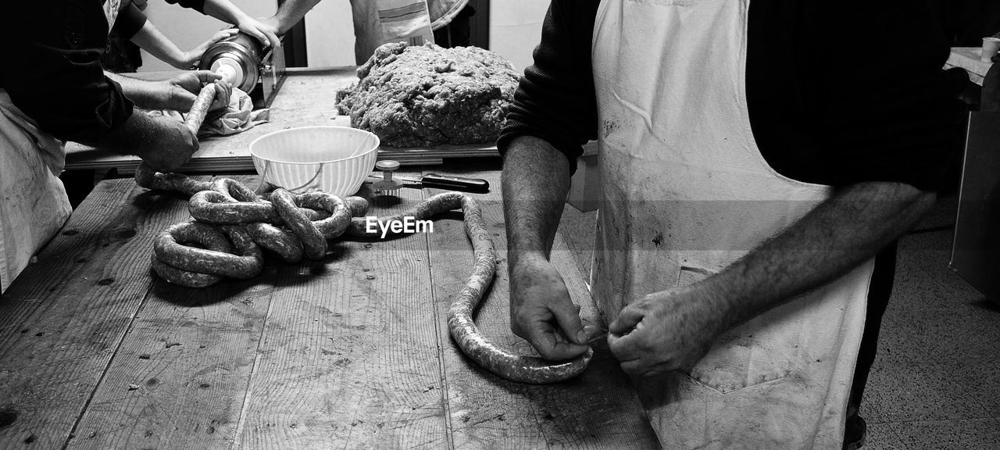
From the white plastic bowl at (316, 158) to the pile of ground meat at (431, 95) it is 40 cm.
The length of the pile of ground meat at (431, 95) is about 45 cm.
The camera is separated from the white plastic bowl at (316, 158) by 233 cm.
